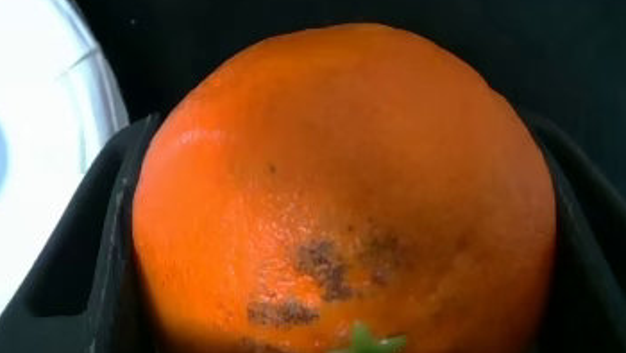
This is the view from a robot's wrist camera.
**Question:** Guess how far the orange at 344,237 is from the lens.
**Answer:** 7.1 centimeters

**Question:** What depth would a depth sensor at the camera report for the spot at 20,310?
**Answer:** 7.3 centimeters

**Question:** The spot at 124,323 — depth?
**Answer:** 7.8 centimeters

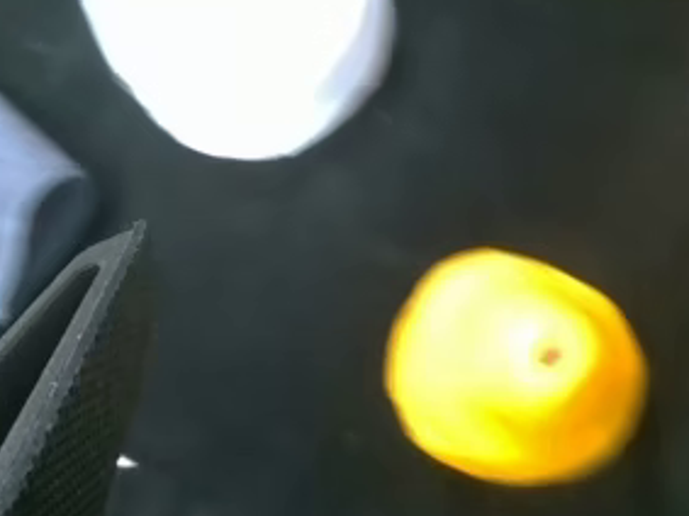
**Question:** Guess how far the pear at 519,366 is from the lens.
**Answer:** 19.1 centimeters

**Question:** What depth would a depth sensor at the camera report for the spot at 222,259?
**Answer:** 30.5 centimeters

**Question:** The spot at 276,500 — depth?
**Answer:** 27.8 centimeters

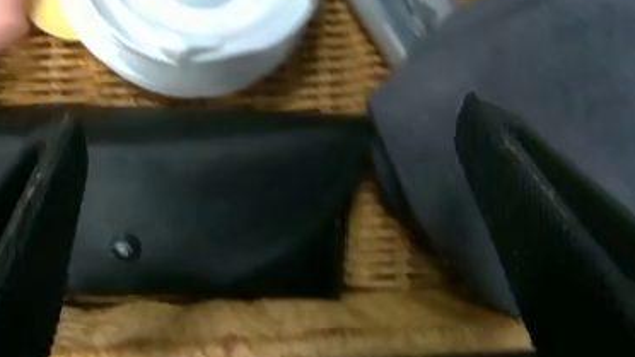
**Question:** Guess how far the grey towel at 594,76 is from the lens.
**Answer:** 18.4 centimeters

**Question:** What depth would a depth sensor at the camera report for the black pouch at 169,205?
**Answer:** 18.7 centimeters

**Question:** The spot at 93,274 — depth?
**Answer:** 18.5 centimeters

